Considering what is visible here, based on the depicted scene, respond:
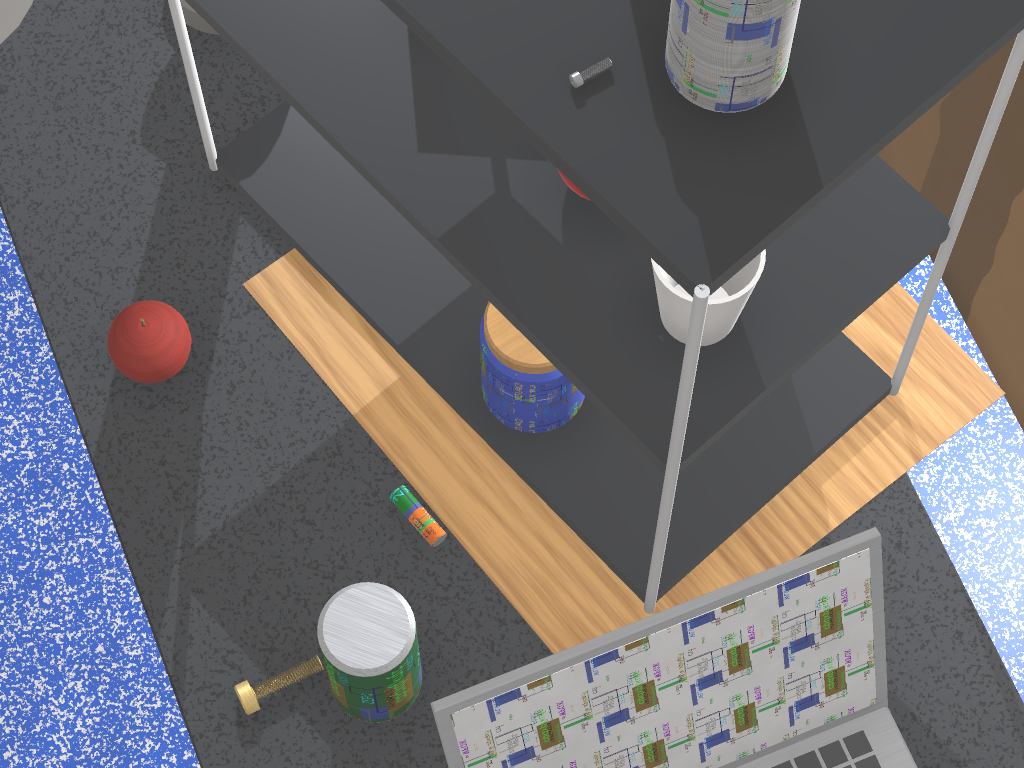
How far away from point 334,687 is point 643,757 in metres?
0.219

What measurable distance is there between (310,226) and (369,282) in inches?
2.64

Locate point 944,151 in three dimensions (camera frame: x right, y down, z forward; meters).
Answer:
(0.434, -0.233, 2.330)

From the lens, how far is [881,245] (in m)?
1.497

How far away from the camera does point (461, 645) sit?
167.2 centimetres

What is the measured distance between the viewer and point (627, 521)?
1.692 m

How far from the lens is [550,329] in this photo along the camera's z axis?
1.474m

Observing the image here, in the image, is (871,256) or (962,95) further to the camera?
(962,95)

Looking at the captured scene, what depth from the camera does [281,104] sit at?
183.3 cm

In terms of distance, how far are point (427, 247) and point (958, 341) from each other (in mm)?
849

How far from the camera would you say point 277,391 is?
5.750 ft

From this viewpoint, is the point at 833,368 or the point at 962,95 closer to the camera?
the point at 833,368

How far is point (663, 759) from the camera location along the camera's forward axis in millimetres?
1584

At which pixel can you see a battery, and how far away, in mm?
(418,516), 1697 mm

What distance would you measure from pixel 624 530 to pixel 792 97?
517 millimetres

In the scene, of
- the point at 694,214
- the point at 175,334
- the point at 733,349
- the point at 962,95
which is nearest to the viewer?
the point at 694,214

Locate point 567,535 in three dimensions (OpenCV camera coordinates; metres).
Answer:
(0.041, 0.111, 1.704)

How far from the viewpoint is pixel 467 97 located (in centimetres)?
154.2
